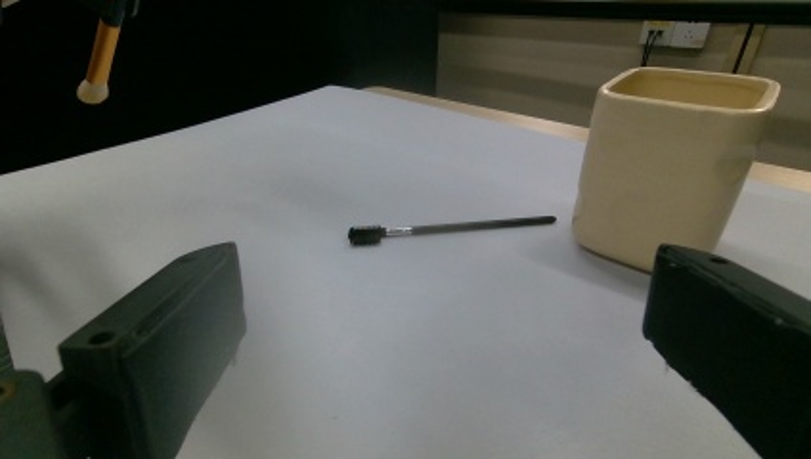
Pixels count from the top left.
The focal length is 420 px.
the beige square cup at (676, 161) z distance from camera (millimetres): 222
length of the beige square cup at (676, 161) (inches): 5.2
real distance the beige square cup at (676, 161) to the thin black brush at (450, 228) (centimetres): 15.4
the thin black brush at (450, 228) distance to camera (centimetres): 32.3
